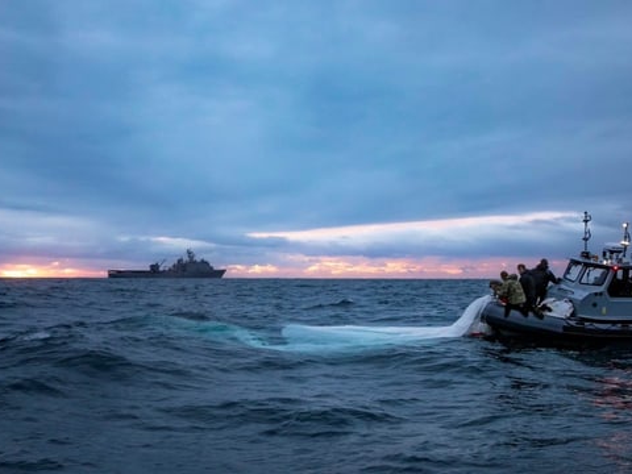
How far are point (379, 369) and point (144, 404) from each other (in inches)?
248

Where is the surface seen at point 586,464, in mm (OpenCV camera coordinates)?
(3466, 2910, 8158)

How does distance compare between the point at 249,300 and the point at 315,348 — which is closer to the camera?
the point at 315,348

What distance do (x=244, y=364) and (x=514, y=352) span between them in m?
8.16

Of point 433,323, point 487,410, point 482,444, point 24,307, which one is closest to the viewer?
point 482,444

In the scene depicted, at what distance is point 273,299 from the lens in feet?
197

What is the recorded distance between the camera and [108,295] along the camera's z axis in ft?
221

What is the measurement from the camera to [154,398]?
12.3 metres

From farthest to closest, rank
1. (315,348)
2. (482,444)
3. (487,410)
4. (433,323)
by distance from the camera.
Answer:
(433,323) > (315,348) > (487,410) > (482,444)

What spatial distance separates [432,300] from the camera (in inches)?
2289

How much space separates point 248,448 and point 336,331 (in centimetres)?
1522

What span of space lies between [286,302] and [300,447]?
149ft

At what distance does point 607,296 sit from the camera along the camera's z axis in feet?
69.4

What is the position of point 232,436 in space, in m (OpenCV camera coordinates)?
(-1.26, 3.00, 9.62)

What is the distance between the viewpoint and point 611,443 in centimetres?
909

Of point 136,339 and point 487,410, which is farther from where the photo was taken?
point 136,339

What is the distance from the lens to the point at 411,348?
19289 mm

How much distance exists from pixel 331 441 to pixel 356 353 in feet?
30.1

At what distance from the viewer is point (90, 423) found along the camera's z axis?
1027 centimetres

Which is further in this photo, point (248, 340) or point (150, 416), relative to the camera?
point (248, 340)

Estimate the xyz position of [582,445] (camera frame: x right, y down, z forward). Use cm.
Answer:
(377, 295, 900)

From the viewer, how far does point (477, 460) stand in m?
8.46

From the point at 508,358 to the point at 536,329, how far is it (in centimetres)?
323
